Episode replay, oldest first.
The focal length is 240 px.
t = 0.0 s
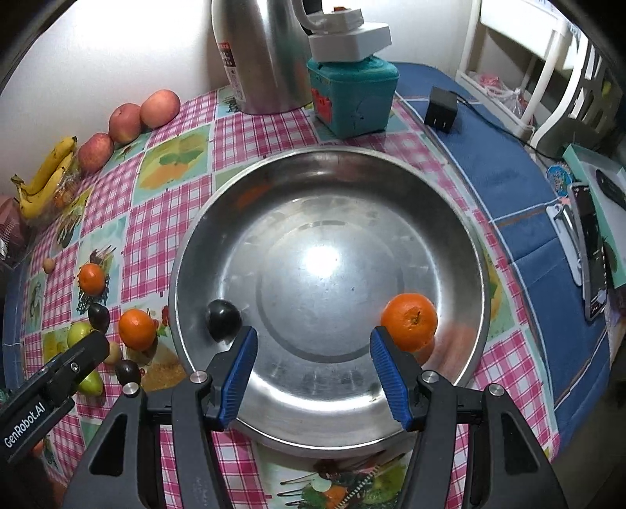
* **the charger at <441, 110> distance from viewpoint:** 0.22 metres.
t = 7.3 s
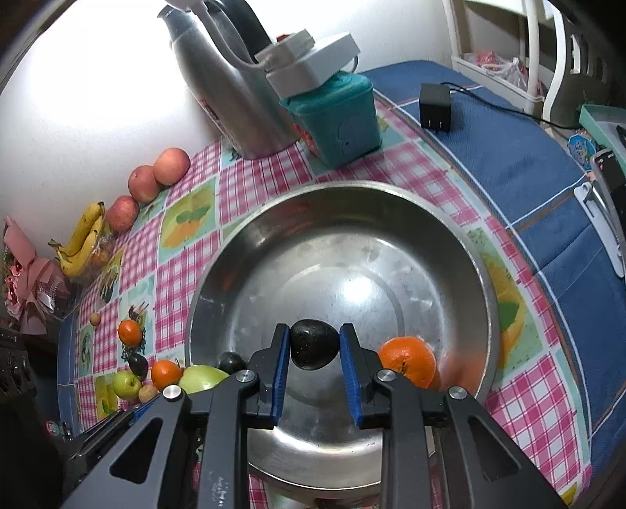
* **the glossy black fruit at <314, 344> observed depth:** 0.11 metres.
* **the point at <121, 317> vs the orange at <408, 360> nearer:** The orange at <408, 360>.
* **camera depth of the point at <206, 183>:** 0.33 metres.
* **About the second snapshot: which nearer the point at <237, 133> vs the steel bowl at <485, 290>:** The steel bowl at <485, 290>.
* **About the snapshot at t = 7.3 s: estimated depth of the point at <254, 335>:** 0.20 metres.
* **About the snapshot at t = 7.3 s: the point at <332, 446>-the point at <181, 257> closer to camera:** The point at <332, 446>.
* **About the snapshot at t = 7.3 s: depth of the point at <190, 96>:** 0.31 metres.
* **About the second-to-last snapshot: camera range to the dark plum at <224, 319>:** 0.16 metres.
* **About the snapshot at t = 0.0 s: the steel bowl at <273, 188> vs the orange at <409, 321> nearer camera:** The orange.
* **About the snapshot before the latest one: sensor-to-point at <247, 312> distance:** 0.18 metres.
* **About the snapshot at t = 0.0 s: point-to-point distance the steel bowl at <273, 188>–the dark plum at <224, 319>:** 0.12 metres.
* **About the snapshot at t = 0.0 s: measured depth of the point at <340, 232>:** 0.20 metres.
